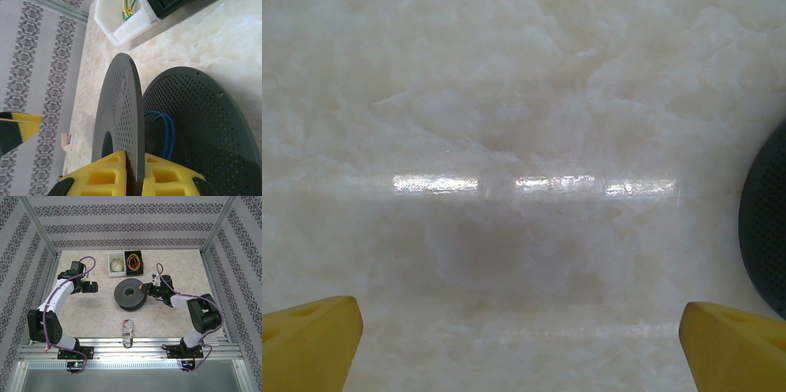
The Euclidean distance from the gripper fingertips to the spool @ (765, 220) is 20.6 centimetres.
